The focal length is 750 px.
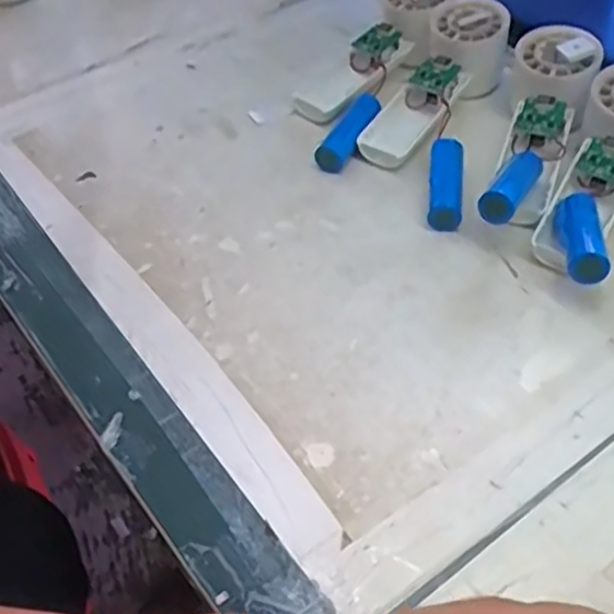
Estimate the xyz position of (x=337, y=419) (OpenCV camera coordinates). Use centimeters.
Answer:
(1.6, 5.8, 38.6)

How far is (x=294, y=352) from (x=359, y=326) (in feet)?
0.132

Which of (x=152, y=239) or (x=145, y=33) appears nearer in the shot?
(x=152, y=239)

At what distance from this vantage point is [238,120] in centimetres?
56.1

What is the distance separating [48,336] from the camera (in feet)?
1.420

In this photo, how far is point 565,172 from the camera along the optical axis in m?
0.480

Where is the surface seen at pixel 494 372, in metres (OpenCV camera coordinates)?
(0.099, 0.035, 0.398)

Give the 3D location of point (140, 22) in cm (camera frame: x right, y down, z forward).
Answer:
(-14.5, -24.8, 66.1)

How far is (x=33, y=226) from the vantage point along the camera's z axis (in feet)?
1.647

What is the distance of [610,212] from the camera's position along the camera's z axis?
453 millimetres

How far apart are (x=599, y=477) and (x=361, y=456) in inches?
4.46

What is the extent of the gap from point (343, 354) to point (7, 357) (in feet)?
3.709

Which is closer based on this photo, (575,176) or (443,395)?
(443,395)

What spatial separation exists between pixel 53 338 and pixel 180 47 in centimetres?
31.3

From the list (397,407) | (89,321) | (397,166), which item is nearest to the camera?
(397,407)

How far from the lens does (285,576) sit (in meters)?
0.331

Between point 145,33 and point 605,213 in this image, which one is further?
point 145,33

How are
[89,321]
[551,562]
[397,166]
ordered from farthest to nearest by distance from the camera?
1. [397,166]
2. [89,321]
3. [551,562]

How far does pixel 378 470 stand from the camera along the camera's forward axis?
362mm

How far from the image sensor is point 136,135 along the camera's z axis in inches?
21.81

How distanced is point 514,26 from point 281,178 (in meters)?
0.210

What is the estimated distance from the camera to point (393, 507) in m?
0.350

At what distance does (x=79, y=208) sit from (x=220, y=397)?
0.196 m
